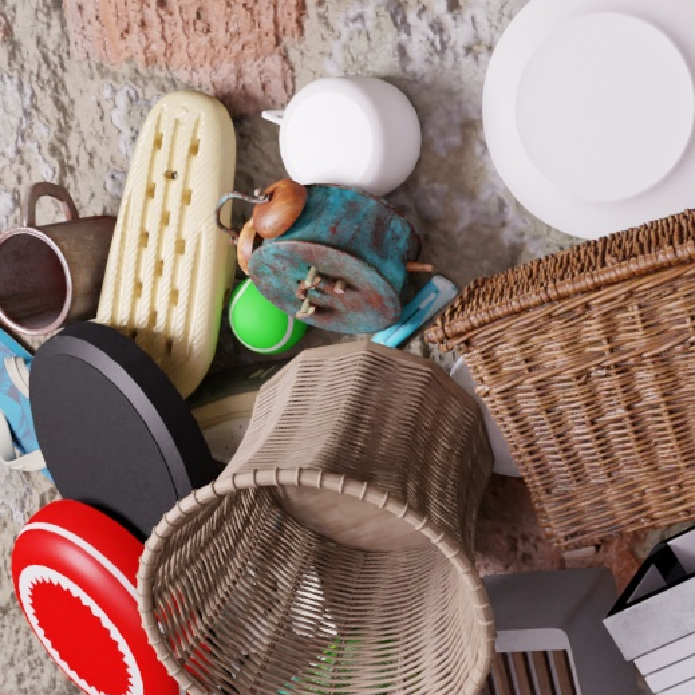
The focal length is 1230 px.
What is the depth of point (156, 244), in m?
0.96
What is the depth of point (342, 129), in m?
0.89
